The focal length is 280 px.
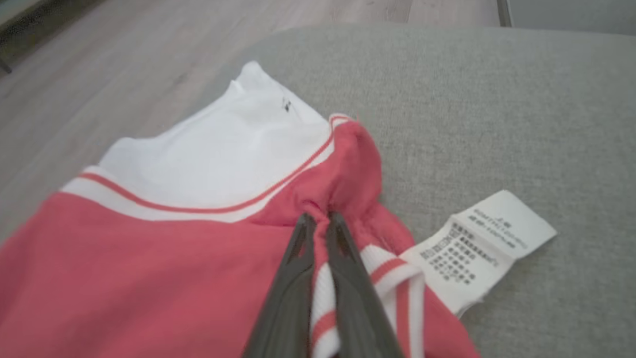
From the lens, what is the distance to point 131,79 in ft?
3.334

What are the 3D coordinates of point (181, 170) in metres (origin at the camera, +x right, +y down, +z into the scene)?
(-0.079, -0.005, 0.163)

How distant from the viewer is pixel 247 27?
116.2cm

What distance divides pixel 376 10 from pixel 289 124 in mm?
1159

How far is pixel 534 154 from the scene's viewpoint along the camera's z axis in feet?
0.480

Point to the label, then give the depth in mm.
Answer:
(486,241), 114 mm

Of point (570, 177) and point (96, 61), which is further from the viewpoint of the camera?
point (96, 61)

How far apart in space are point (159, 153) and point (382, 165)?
134 mm

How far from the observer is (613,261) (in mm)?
105

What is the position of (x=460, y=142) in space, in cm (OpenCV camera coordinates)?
(8.1, -2.1, 16.0)

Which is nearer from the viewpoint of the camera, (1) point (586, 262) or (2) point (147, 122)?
(1) point (586, 262)

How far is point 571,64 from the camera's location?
0.648ft

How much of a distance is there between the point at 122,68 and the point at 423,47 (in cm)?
121.9

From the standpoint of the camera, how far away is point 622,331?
89 mm

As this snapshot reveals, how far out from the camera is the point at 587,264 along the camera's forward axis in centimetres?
10.6

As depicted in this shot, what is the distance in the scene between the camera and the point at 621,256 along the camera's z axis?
0.346 feet

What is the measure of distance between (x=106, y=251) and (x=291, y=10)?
4.307ft

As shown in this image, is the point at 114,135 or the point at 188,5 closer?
the point at 114,135
